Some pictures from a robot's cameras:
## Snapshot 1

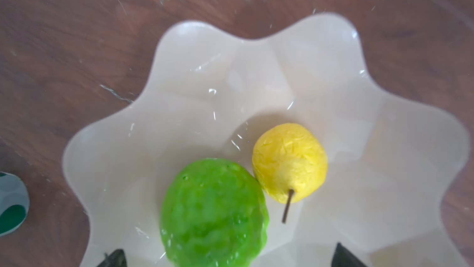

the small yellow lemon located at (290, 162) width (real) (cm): 4.7
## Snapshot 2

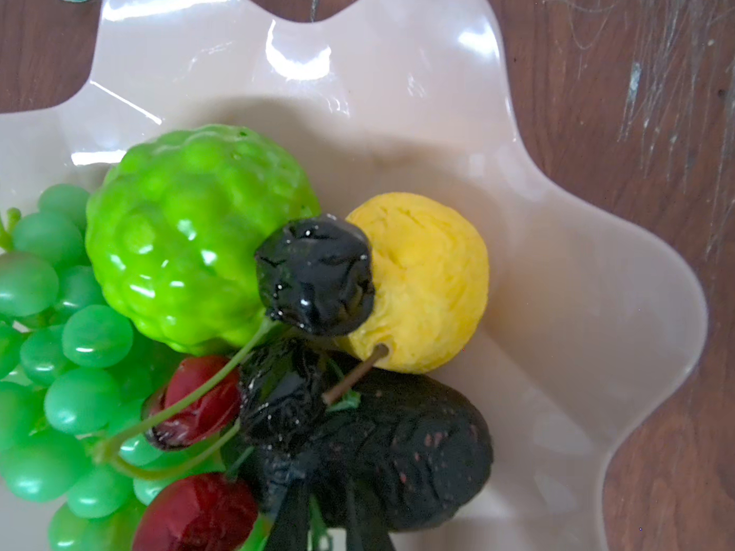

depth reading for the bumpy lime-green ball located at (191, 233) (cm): 9.1
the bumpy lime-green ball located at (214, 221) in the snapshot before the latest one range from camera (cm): 12.1
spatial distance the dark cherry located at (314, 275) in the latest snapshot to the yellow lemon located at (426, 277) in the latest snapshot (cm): 3.2
